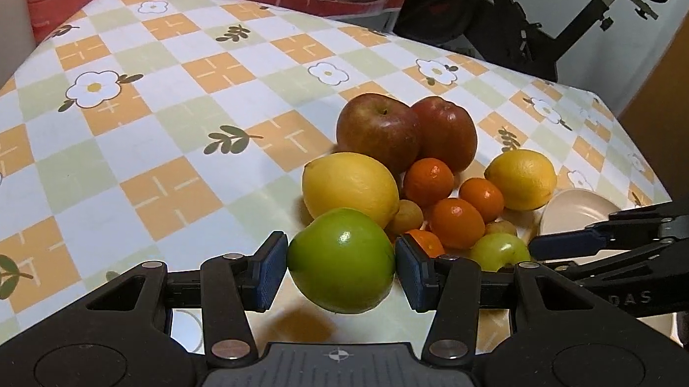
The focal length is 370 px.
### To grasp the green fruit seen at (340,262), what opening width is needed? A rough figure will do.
about 4 centimetres

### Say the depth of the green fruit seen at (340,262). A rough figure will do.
about 13 centimetres

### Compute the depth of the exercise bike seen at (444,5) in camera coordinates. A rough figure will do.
about 134 centimetres

